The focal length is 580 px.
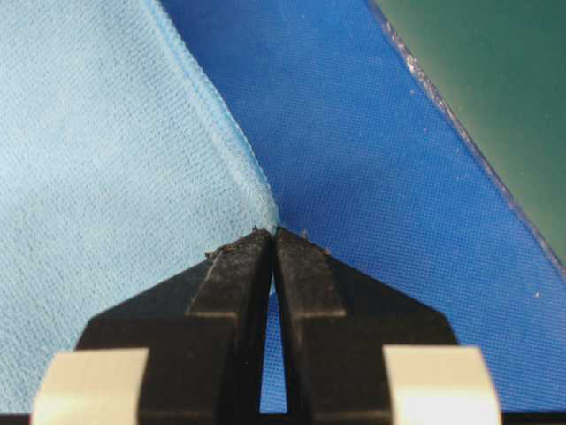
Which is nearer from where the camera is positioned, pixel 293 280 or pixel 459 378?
pixel 459 378

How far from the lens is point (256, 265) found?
118 mm

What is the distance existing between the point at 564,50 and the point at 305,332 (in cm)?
19.6

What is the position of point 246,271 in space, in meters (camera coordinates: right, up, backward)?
(-0.007, -0.010, -0.113)

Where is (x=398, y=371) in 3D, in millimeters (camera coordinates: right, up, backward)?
(16, -20, -76)

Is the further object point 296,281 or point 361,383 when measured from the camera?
point 296,281

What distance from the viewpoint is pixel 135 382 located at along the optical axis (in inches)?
2.98

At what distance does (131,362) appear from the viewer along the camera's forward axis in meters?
0.077

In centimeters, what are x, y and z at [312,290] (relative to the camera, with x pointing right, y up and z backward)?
(0.6, -1.2, -10.0)

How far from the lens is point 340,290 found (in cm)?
9.9

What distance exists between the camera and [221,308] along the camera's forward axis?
0.302 feet

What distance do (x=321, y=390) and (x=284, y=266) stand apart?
0.044 m

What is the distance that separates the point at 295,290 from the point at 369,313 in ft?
0.057

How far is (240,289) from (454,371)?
0.042m

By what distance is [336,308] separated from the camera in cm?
9.1

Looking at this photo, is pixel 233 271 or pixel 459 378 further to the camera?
pixel 233 271

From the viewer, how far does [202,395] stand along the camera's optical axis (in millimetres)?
75

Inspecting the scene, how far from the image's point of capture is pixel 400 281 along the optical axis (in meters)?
0.193

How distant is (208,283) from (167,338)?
0.080 ft

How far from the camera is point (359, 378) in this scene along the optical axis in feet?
0.252

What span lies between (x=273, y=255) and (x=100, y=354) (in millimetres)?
70
